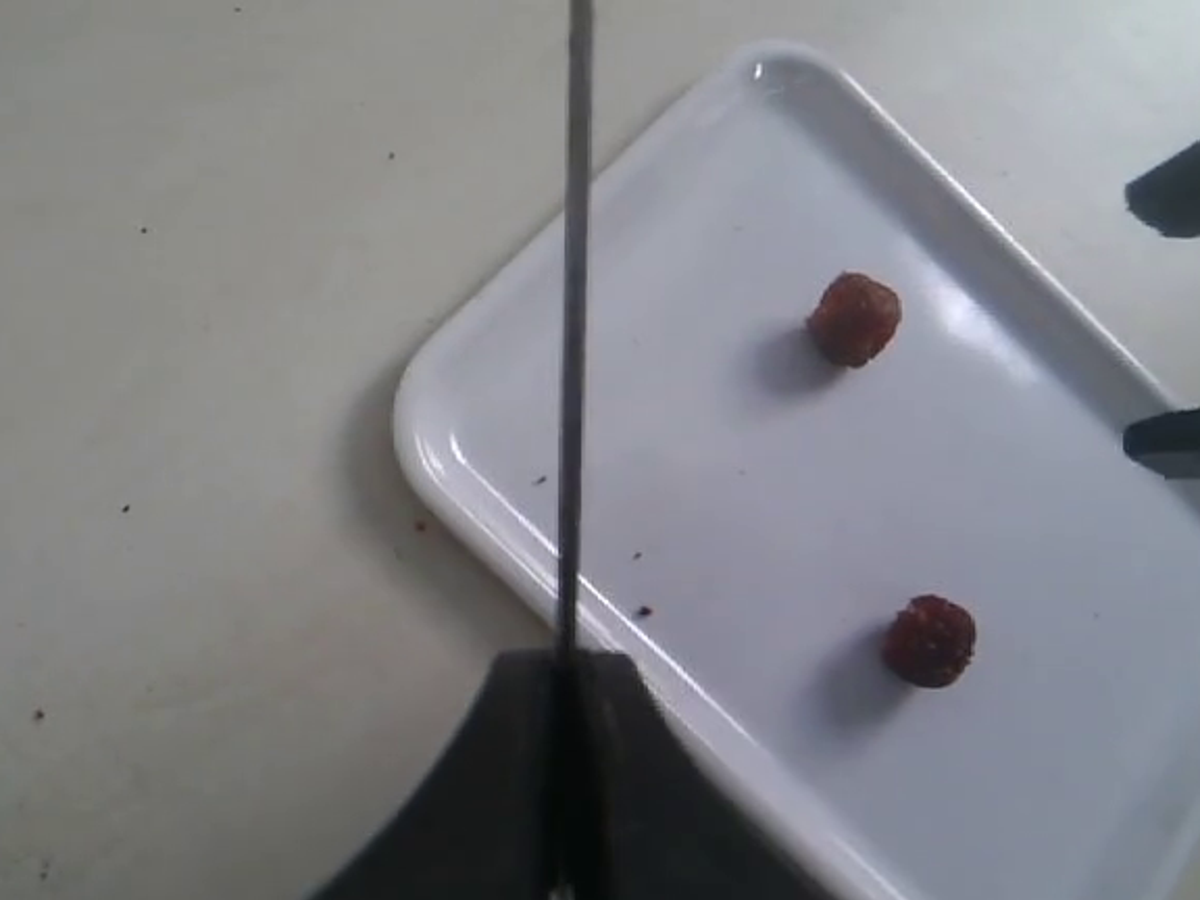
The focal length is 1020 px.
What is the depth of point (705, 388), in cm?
30.4
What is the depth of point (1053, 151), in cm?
36.0
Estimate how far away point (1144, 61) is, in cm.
38.0
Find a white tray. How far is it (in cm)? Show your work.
Pixel: (1007, 817)
Endpoints: (594, 238), (1193, 838)
Apparent size = √((1193 - 594)² + (838 - 238)²) = 848 px
Actual size ≈ 25.6 cm
Distance from the camera = focal length · actual size / apparent size = 1020 · 25.6 / 848 = 30.8 cm
